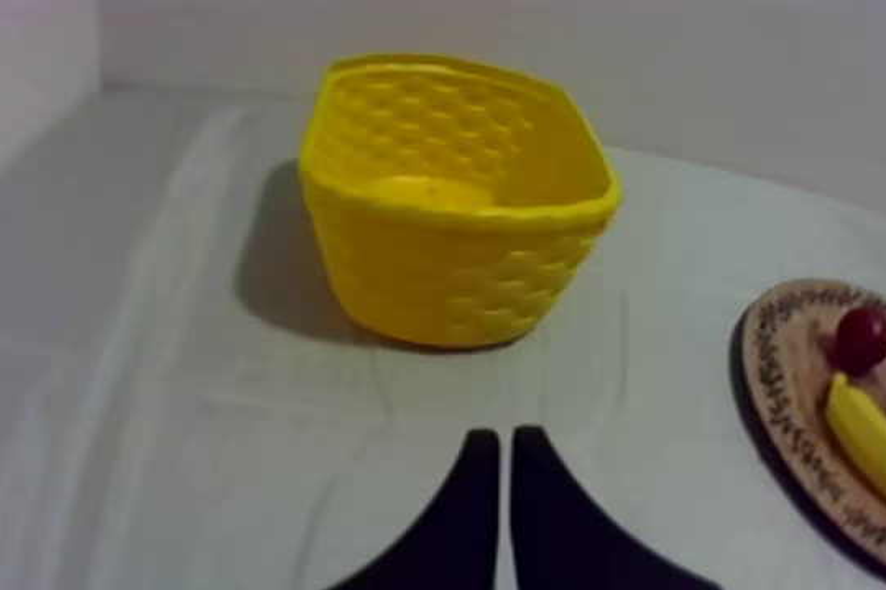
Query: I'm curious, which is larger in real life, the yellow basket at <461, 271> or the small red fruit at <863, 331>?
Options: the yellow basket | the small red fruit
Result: the yellow basket
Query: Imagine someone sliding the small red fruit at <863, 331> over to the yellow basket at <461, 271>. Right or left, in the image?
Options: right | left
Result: left
